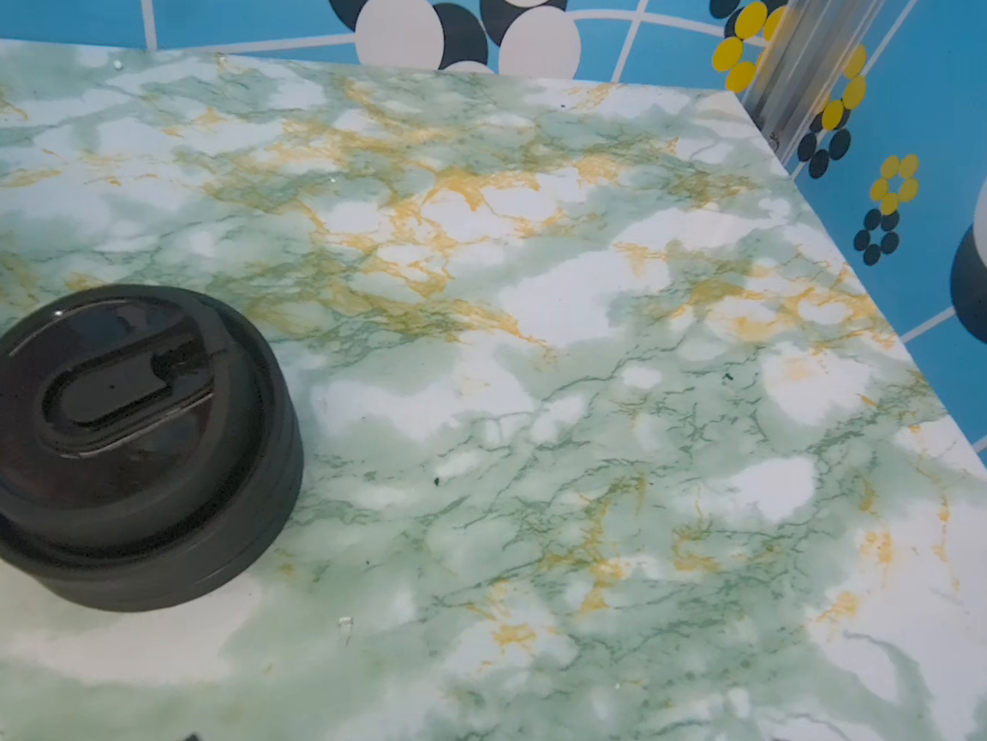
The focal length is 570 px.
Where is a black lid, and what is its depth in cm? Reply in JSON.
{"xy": [127, 441], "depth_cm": 15.0}
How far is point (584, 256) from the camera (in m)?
0.286
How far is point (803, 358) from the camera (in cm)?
27.5
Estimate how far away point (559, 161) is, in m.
0.327
